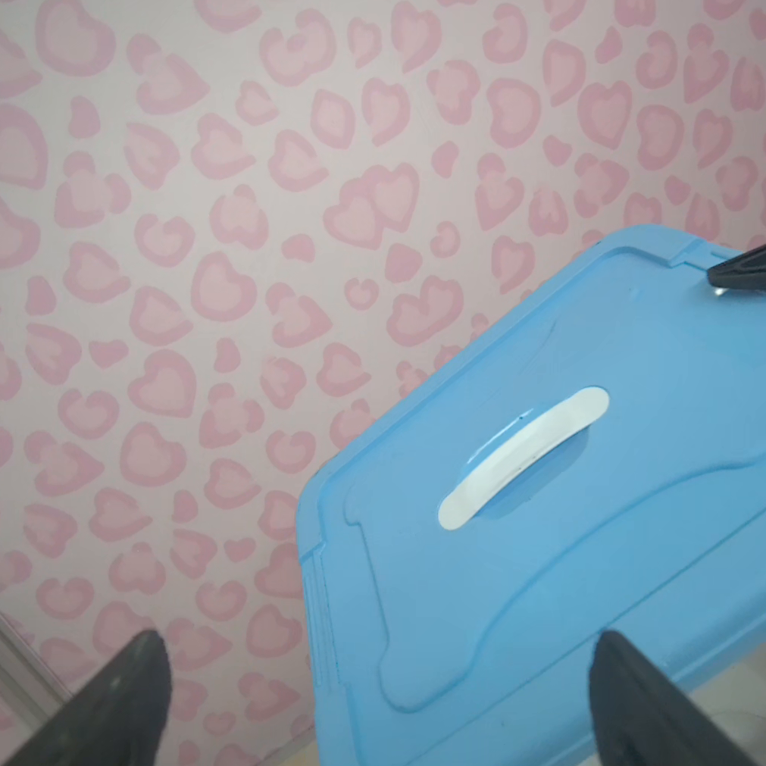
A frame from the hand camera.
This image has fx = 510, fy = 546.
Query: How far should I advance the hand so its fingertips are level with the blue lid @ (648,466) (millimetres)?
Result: 127mm.
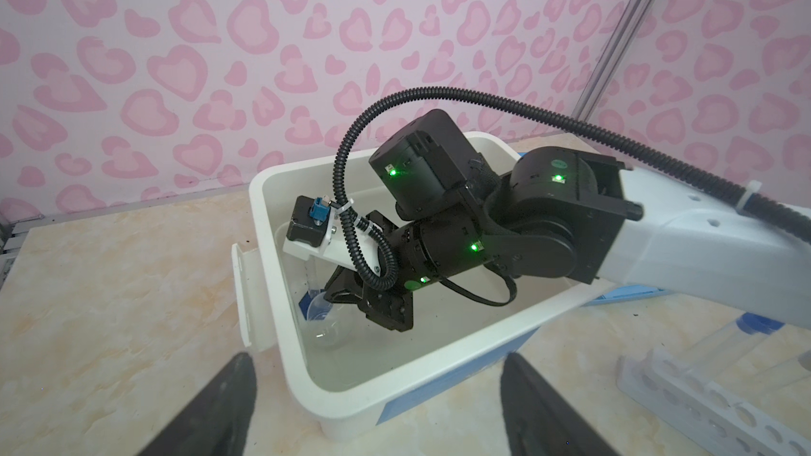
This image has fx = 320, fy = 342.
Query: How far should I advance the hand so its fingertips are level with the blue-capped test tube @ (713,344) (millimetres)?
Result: 151mm.
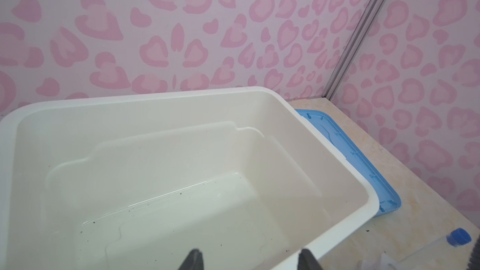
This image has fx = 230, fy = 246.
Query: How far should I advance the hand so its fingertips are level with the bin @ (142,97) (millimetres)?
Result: 200mm.
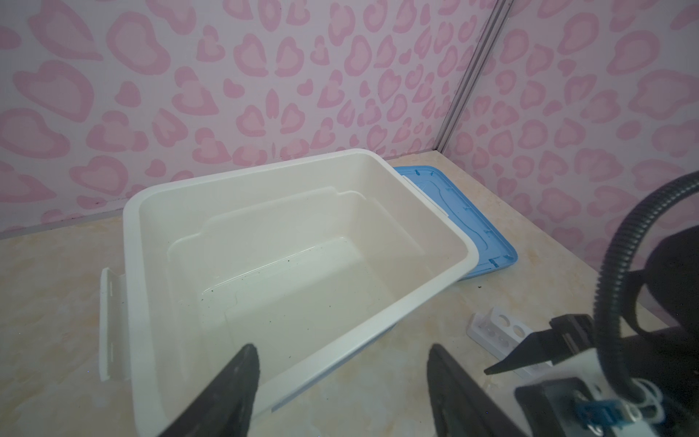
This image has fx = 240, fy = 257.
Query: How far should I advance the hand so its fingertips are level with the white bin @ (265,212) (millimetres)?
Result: 258mm.
